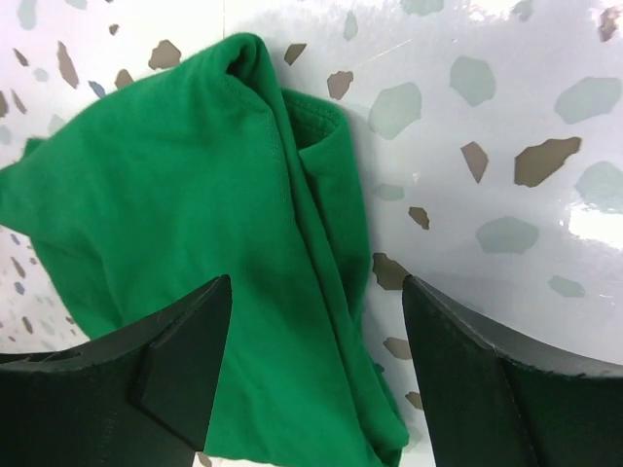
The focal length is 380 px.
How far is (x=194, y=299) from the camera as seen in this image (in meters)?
0.116

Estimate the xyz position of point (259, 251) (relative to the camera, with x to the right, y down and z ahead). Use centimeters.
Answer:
(-2.4, 0.5, 15.4)

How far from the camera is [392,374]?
18.2cm

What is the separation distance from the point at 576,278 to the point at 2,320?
462 mm

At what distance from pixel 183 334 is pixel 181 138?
0.281 ft

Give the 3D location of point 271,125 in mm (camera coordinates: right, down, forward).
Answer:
(-17, -39, 132)

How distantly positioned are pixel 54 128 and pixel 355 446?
23.0 centimetres

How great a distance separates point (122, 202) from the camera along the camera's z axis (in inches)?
6.95

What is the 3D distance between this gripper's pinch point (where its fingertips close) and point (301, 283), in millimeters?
6

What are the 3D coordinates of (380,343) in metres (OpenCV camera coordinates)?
(0.028, 0.048, 0.178)

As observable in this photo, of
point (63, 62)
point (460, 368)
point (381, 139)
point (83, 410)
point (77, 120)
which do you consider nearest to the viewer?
point (83, 410)

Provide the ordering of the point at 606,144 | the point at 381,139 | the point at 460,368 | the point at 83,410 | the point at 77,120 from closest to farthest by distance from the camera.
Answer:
the point at 83,410
the point at 460,368
the point at 606,144
the point at 381,139
the point at 77,120

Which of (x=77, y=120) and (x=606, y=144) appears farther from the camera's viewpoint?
(x=77, y=120)

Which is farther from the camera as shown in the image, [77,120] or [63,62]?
[63,62]

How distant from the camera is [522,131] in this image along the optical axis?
11.8 cm

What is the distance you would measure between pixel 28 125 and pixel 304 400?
221mm

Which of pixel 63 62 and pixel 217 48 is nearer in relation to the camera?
pixel 217 48

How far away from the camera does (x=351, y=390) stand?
6.48 inches

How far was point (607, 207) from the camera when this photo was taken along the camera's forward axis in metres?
0.117

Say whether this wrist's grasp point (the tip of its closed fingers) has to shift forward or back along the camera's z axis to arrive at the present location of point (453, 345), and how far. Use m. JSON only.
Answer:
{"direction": "back", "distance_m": 0.055}

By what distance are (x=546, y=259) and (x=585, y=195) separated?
0.081 ft

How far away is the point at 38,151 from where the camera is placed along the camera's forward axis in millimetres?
187

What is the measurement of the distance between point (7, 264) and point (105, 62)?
22.7cm

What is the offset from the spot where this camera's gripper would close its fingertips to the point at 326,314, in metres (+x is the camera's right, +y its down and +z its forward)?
(0.004, 0.012, 0.004)

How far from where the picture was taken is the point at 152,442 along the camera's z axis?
80 millimetres

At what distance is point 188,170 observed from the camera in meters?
0.160

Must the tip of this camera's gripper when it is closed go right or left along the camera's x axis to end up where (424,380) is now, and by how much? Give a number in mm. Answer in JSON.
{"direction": "right", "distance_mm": 35}
